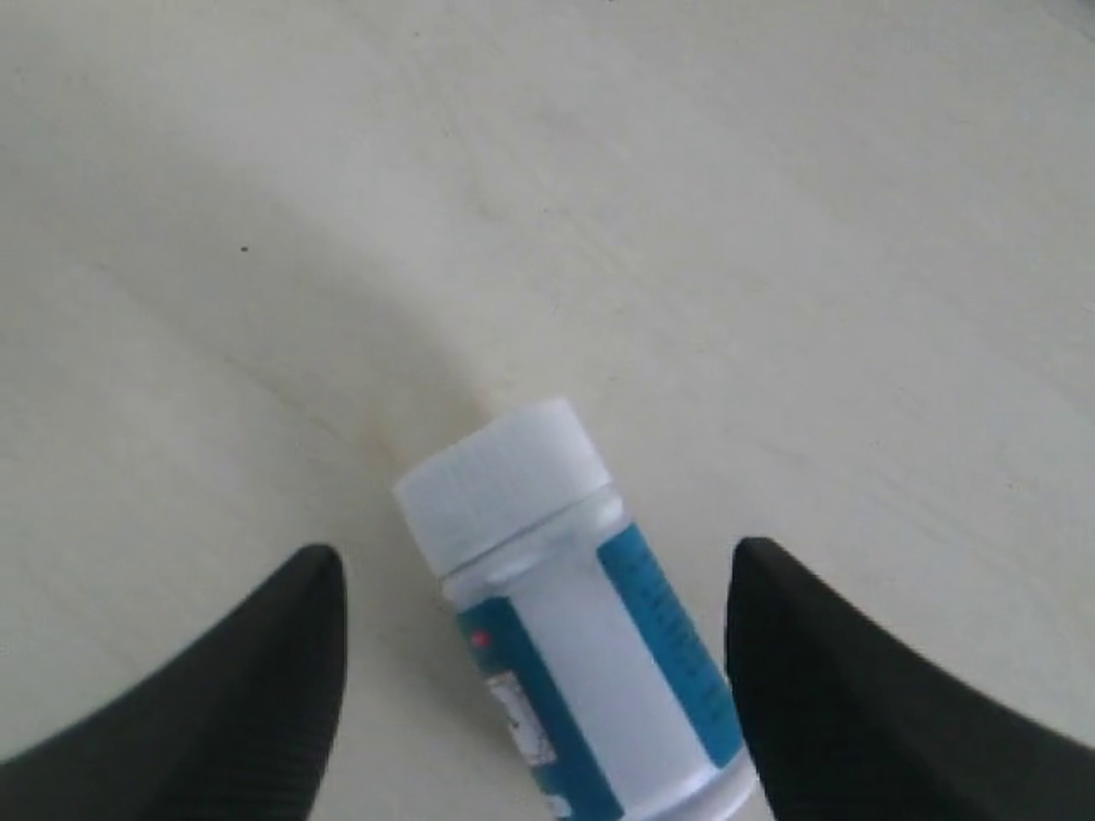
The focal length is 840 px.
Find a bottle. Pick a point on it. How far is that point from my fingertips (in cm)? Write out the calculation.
Where the fingertips would meet: pixel (541, 599), depth ≈ 12.0 cm
Bottle: pixel (574, 633), depth ≈ 12.6 cm
Ahead = object depth - fingertip depth = 12.6 - 12.0 = 0.6 cm
Right of the fingertips ≈ 0.5 cm
Down from the fingertips ≈ 0.7 cm
Distance = sqrt(ahead^2 + right^2 + down^2) = sqrt(0.6^2 + 0.5^2 + 0.7^2) = 1.0 cm
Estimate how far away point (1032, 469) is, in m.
0.192
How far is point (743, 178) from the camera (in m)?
0.201
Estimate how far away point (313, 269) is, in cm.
18.0
